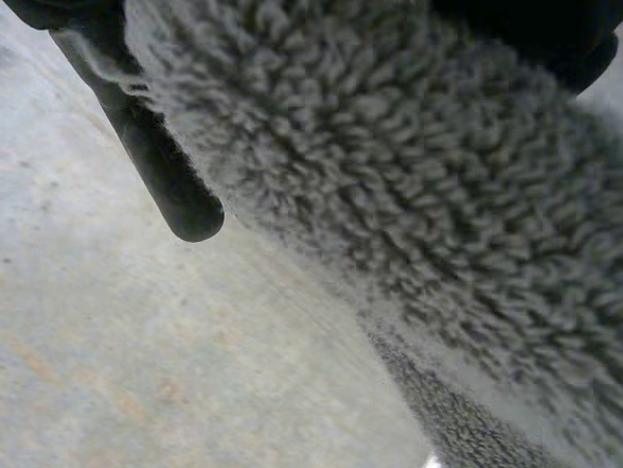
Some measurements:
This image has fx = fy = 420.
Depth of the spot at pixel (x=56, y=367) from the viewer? 63.6 cm.
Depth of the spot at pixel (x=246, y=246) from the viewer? 74.4 cm.
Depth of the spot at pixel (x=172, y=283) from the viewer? 70.2 cm.
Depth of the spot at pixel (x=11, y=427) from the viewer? 60.5 cm.
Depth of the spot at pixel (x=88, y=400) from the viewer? 63.3 cm.
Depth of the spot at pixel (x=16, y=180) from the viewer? 69.6 cm.
